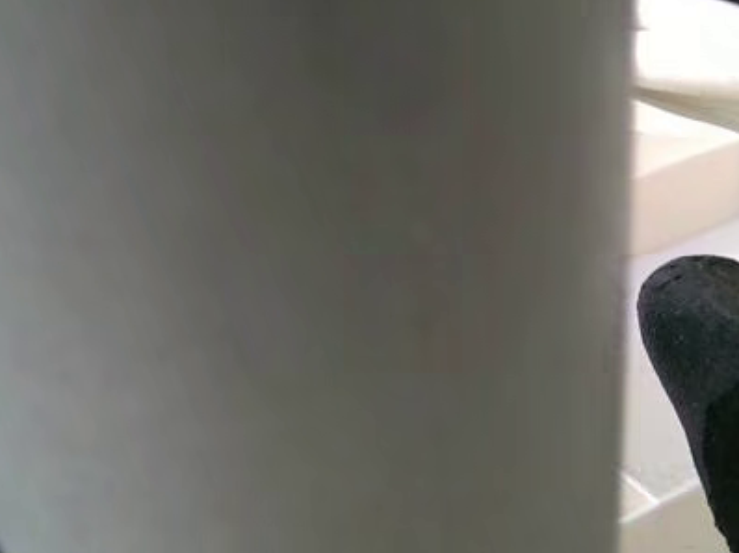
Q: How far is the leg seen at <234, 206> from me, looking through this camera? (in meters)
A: 0.053 m
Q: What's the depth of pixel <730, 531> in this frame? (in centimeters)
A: 8.0 cm
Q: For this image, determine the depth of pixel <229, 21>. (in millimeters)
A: 49 mm
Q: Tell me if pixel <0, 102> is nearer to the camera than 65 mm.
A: yes
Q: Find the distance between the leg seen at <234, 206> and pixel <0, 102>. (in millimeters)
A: 18 mm
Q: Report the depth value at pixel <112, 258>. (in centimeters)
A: 5.6 cm
